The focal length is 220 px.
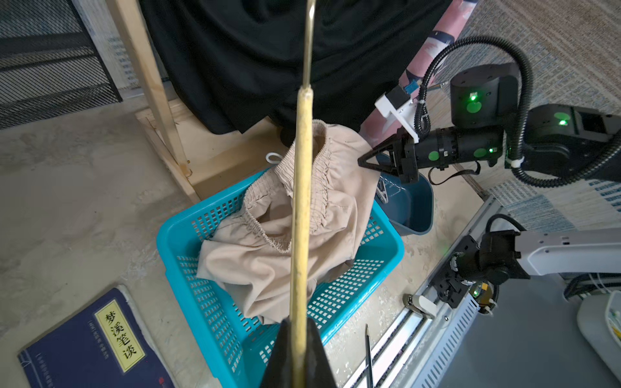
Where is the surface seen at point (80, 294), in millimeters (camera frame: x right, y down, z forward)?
(-341, 155, 336)

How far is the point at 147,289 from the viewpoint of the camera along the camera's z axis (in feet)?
1.177

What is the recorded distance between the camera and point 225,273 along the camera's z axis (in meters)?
0.327

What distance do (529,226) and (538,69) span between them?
0.408 m

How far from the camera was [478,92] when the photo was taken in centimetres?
27.8

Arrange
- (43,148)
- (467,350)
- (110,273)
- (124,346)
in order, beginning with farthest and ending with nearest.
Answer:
(467,350) > (43,148) > (110,273) > (124,346)

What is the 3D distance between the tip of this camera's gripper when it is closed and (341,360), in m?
0.401

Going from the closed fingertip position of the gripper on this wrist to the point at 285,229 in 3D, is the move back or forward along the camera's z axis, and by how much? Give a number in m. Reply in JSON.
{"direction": "forward", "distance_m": 0.253}

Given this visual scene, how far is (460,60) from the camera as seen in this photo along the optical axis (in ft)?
1.950

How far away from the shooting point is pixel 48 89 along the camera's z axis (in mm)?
401

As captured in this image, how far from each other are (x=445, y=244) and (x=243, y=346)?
52.1 cm

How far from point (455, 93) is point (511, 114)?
2.78 inches

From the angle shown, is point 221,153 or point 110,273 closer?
point 110,273

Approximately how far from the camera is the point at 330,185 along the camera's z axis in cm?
37.0

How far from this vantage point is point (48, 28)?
368 mm

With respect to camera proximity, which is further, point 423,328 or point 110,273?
point 423,328

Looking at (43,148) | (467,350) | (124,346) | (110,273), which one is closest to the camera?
(124,346)

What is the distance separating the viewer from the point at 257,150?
1.632 ft

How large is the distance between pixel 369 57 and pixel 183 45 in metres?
0.322

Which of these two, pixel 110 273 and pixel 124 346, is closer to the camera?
pixel 124 346

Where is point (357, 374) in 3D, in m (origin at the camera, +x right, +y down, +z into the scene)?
(0.106, 0.322, 0.400)

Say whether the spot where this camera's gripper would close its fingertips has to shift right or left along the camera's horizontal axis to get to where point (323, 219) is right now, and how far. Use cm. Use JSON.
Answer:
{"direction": "right", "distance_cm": 3.6}

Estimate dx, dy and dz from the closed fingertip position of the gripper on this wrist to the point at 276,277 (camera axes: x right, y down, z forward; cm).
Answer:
(-3.9, 8.6, 25.9)

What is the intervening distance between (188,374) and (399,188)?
57.5 cm

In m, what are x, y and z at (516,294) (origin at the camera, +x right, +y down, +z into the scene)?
(0.555, 0.254, 0.556)

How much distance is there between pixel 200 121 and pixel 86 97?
0.216 m

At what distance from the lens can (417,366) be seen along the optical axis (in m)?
0.429
